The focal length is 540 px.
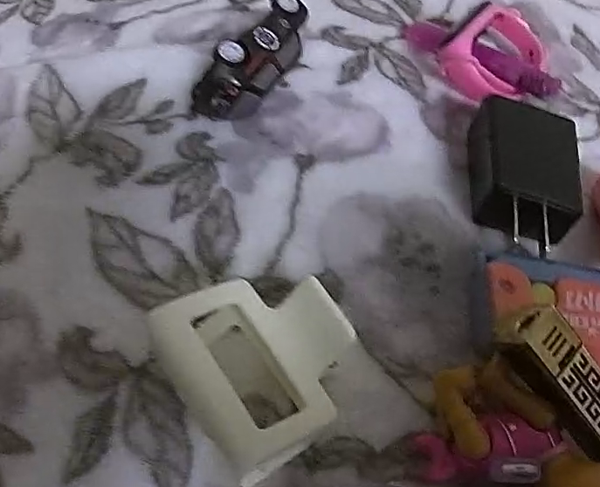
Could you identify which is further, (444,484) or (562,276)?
(562,276)

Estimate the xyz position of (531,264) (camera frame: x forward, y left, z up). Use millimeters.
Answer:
(175, -80, -4)

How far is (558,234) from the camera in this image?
0.194 metres

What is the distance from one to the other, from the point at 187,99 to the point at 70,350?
0.122m

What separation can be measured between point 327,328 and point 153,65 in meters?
0.165

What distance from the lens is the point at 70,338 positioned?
6.60 inches

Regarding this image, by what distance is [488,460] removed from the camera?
0.133m

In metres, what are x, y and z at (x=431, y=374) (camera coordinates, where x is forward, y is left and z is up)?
(0.170, -0.044, -0.043)

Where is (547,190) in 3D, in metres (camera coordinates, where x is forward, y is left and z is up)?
(0.185, -0.090, 0.024)

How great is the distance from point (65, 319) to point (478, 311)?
0.142 meters

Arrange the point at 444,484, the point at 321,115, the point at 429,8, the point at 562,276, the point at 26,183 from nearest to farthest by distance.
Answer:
the point at 444,484 < the point at 562,276 < the point at 26,183 < the point at 321,115 < the point at 429,8

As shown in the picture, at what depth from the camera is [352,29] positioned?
0.884 feet

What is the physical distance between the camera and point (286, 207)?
0.202m

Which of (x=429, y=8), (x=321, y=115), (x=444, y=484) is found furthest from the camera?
(x=429, y=8)

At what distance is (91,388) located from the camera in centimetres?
15.9

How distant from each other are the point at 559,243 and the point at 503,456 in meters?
0.107

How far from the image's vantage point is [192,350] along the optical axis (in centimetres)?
13.8

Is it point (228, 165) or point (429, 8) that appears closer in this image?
point (228, 165)

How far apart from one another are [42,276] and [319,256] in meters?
0.101

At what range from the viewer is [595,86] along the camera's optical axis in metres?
0.271

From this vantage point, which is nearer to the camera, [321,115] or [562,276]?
[562,276]

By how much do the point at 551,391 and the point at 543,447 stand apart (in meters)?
0.017

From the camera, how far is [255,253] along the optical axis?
19.0 centimetres
